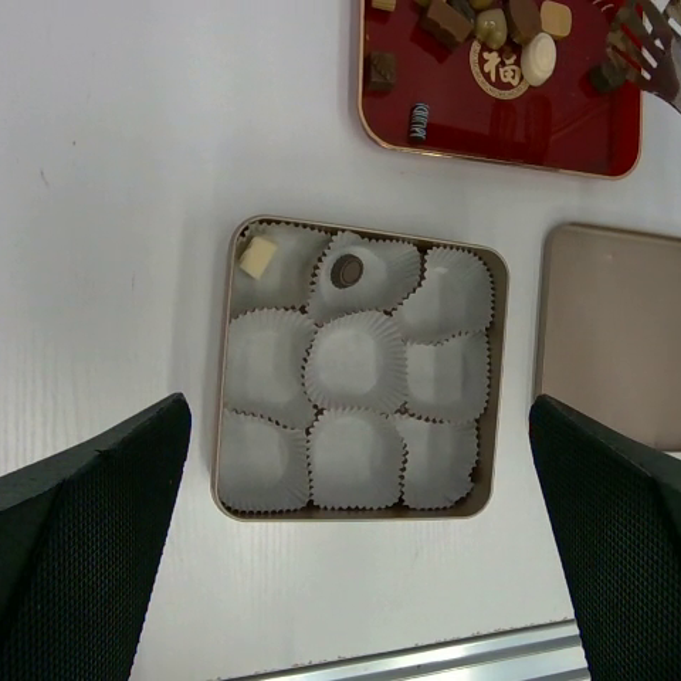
With respect to the paper cup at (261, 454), does a rightward slide of the gripper in the camera image move it toward it or away from it?
away from it
After a vertical flip (top swapped with bottom), which half of the image would the part of the red tray at (561, 126) be in, right or left?
right
To look directly at the red tray at (561, 126), should a person facing the camera head-on turn right or left?
left
Suppose the gripper grabbed at its current spot and missed the paper cup; from the camera's view, was the paper cup to the left or right of the miss?
left
